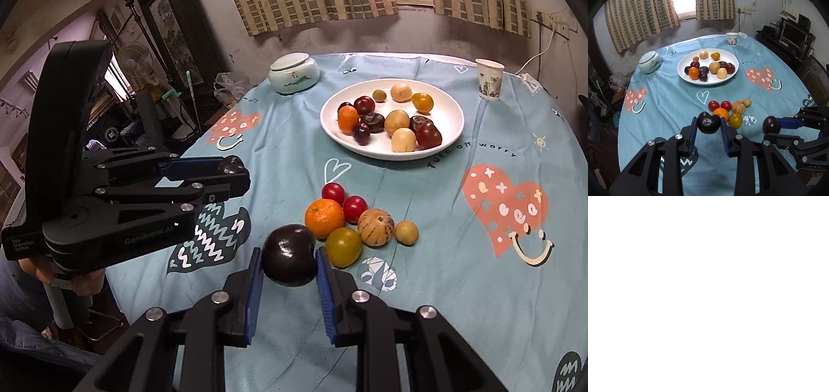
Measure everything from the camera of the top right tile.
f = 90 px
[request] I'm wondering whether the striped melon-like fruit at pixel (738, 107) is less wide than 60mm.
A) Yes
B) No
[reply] A
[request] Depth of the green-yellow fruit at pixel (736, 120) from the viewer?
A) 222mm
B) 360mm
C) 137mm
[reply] A
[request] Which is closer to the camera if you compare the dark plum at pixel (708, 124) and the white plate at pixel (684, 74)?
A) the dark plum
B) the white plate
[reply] A
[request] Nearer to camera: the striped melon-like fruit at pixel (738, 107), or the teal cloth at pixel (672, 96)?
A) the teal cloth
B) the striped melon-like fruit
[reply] B
